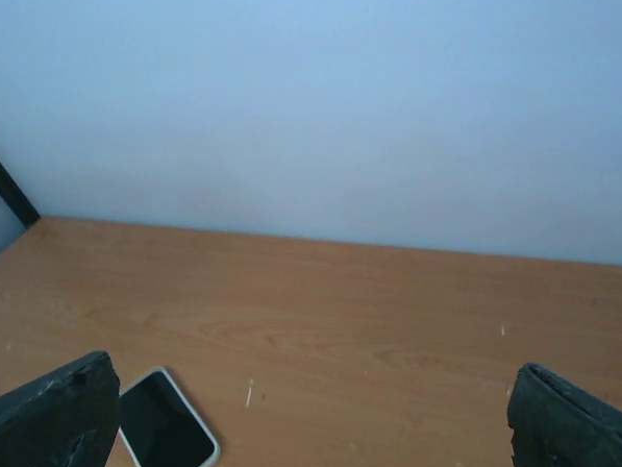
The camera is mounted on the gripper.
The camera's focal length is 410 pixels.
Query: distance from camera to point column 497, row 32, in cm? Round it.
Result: roughly 41 cm
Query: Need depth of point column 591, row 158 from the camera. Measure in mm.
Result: roughly 471 mm
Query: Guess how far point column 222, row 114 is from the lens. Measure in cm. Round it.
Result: roughly 57 cm
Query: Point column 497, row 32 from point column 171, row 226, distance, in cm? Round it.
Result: roughly 61 cm
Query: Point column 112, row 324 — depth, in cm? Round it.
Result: roughly 59 cm
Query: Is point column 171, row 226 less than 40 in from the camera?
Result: yes
